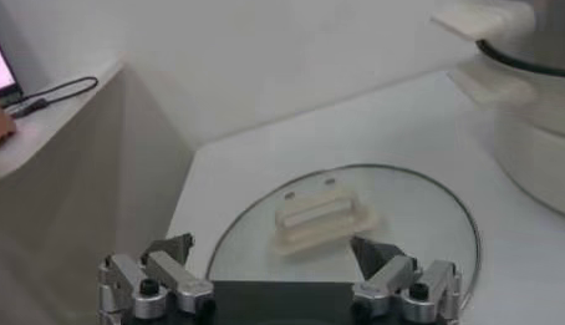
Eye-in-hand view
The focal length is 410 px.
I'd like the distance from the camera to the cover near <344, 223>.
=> 16.3in
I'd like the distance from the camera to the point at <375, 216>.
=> 16.2in
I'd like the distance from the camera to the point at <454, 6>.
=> 13.7in
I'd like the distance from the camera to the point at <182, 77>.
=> 27.5in
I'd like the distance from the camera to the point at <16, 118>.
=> 20.9in
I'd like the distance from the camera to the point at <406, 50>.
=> 26.6in
